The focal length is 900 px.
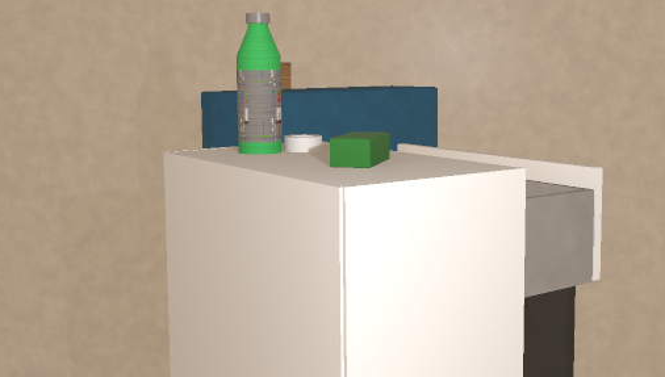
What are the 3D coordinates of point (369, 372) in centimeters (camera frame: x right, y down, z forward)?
(3.7, 17.9, 88.0)

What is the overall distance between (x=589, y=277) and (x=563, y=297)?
175.5cm

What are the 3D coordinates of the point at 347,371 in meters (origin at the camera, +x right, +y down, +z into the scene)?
(0.015, 0.175, 0.864)

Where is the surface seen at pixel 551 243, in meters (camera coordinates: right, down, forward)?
(0.253, 0.064, 1.027)

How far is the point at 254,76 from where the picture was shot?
112.2 cm

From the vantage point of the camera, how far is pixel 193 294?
1.14 metres

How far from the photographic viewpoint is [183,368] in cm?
118.2

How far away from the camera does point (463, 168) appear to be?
0.97 meters

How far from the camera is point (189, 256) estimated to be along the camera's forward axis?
3.726ft

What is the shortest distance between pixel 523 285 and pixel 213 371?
1.284 feet

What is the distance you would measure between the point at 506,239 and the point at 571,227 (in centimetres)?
12.2

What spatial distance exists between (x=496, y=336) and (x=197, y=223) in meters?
0.39

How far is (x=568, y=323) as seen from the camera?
2.77 meters

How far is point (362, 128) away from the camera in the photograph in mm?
2568

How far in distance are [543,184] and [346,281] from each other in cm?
37.8

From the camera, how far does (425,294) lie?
0.91 m

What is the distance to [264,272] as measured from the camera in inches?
38.43
